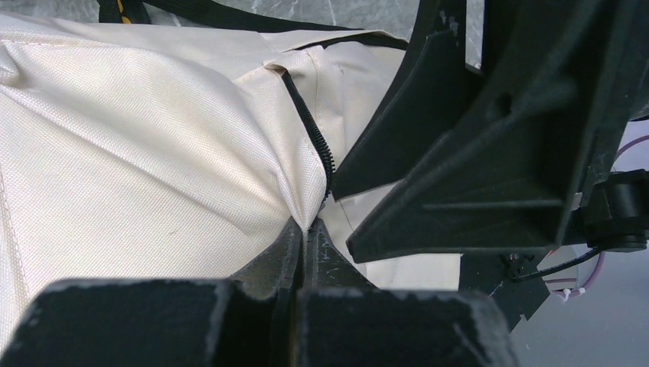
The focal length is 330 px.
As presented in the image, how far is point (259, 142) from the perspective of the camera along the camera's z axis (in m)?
0.176

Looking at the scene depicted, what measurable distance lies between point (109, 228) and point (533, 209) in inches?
7.78

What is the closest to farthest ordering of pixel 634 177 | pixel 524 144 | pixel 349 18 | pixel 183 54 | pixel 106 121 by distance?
1. pixel 524 144
2. pixel 106 121
3. pixel 183 54
4. pixel 634 177
5. pixel 349 18

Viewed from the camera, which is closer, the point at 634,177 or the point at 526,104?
the point at 526,104

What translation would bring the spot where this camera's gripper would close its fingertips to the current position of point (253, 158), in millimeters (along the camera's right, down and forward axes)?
(-31, -32, 28)

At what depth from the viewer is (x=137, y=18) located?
0.302 m

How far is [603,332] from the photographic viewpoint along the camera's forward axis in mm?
480

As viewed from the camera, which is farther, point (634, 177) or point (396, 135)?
point (634, 177)

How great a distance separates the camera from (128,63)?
18.8 cm

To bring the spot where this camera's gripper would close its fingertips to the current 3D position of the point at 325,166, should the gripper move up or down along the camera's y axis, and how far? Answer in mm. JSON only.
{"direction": "up", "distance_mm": 27}

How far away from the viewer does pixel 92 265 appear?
165 mm

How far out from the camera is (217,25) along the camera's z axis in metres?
0.358

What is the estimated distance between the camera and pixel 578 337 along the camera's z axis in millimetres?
455

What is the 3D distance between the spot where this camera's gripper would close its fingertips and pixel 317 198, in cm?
1.2

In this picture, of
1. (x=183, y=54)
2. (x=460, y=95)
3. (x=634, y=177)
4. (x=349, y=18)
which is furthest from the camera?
(x=349, y=18)

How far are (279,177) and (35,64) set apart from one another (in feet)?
0.497

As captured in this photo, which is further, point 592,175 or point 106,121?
point 106,121

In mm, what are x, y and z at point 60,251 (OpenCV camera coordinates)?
(-131, 33, 162)

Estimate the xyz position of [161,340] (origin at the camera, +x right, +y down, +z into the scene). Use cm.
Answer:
(-1.5, 1.4, 3.0)

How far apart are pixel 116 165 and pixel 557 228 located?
0.670 feet

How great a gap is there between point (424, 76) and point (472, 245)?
7.5cm

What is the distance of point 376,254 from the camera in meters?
0.134

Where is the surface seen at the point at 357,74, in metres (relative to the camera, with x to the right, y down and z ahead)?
(0.027, -0.088, 0.262)

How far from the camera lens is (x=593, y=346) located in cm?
46.3

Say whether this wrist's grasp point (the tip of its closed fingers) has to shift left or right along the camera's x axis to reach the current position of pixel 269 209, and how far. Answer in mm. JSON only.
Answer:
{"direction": "left", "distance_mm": 23}

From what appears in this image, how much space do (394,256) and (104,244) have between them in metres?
0.145
